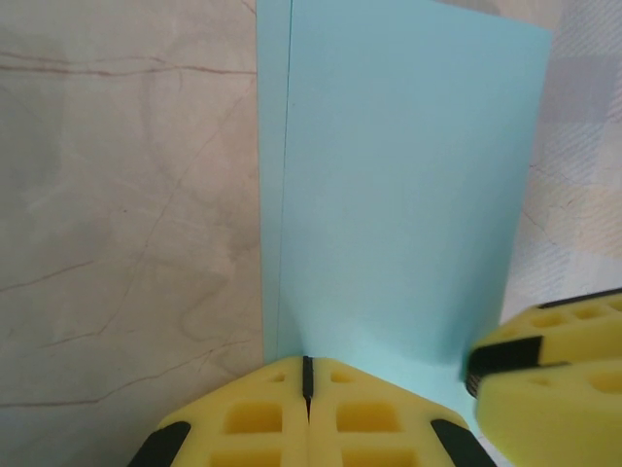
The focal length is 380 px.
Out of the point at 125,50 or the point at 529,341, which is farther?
the point at 529,341

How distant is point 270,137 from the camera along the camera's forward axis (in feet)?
0.241

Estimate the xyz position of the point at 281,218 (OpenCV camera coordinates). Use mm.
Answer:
(-5, -3, 80)

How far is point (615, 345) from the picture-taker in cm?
10.9

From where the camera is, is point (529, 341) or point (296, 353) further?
point (529, 341)

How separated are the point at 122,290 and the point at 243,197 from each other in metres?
0.026

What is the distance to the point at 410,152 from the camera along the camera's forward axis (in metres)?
0.103

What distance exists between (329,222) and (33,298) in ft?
0.190

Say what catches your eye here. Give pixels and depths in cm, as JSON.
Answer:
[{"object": "sheet", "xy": [408, 195], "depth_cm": 10.7}]

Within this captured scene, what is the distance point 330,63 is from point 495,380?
0.088 m

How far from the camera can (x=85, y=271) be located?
2.24 inches

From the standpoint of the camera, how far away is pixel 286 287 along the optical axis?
0.279 ft

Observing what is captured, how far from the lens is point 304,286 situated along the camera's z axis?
8.8cm

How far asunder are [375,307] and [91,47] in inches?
3.49

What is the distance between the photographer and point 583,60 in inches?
7.20

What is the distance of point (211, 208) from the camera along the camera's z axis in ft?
0.225

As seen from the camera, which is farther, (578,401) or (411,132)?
(411,132)

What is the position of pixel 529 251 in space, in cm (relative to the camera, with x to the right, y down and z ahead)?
(11.3, 0.8, 19.2)
